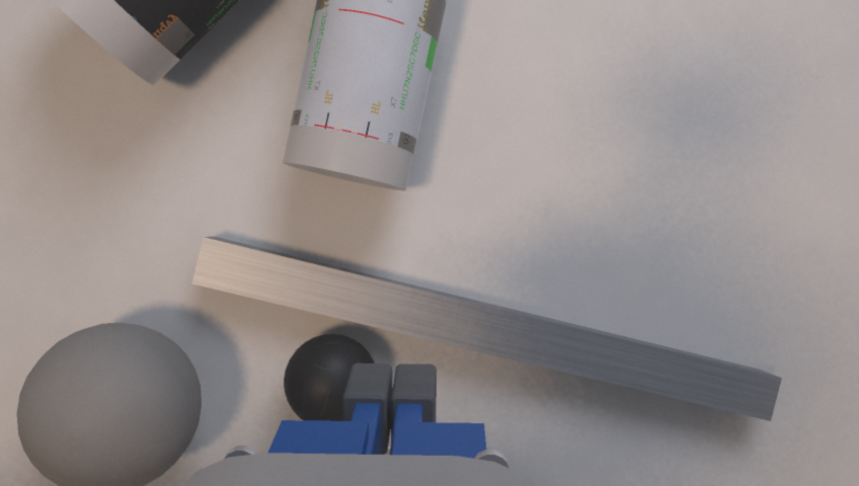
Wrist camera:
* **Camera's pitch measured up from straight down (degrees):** 4
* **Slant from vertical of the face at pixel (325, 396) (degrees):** 83
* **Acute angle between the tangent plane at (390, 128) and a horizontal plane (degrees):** 34
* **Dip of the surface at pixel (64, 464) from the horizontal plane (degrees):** 23
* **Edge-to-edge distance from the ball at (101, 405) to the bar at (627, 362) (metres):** 0.02
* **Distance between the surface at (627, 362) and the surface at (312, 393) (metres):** 0.14
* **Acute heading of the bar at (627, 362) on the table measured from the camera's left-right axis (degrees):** 14
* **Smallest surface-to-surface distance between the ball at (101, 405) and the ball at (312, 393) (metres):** 0.03
